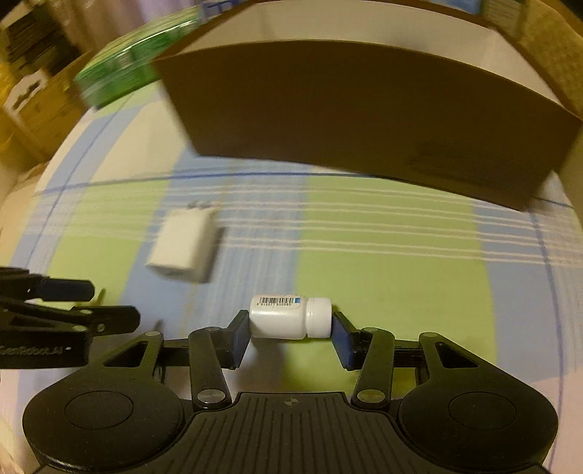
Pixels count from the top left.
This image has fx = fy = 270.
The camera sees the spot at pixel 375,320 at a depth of 168 mm.
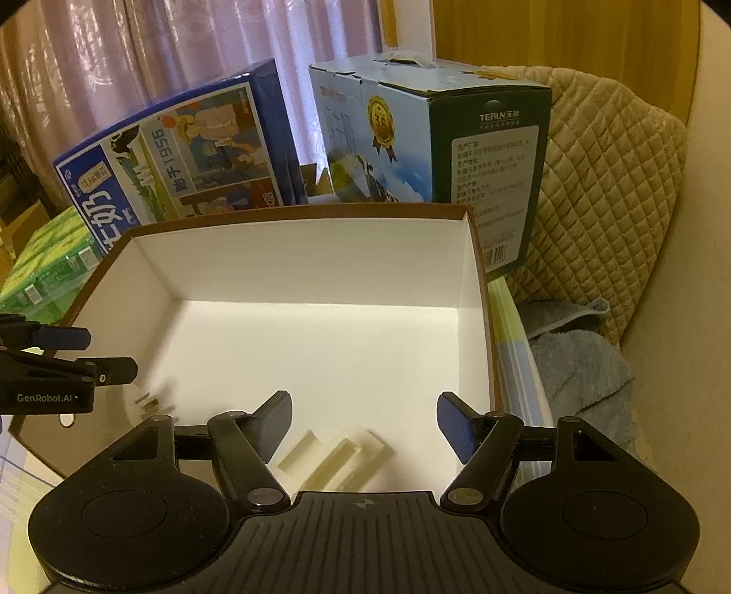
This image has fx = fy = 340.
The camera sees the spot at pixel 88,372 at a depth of 150 mm.
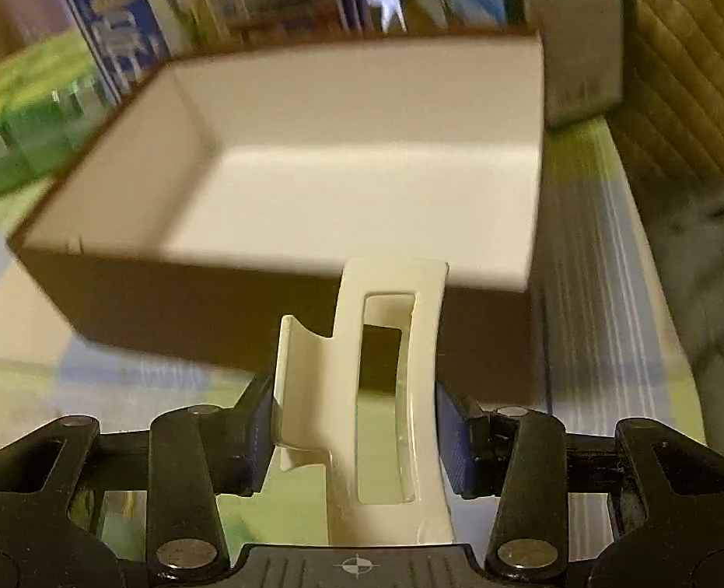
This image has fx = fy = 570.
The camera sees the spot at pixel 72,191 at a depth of 401 mm.
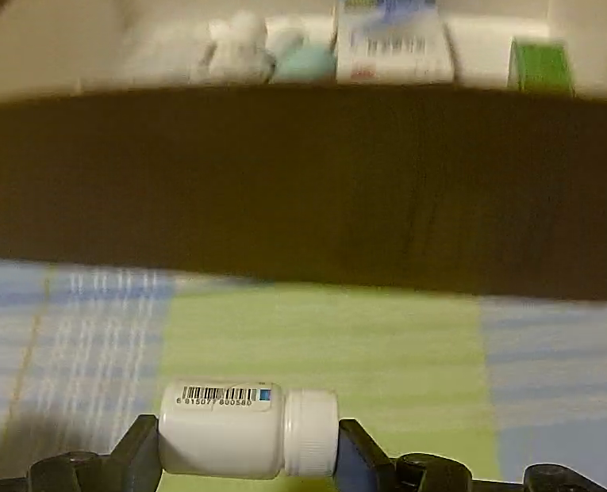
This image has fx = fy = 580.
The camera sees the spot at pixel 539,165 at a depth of 194 mm.
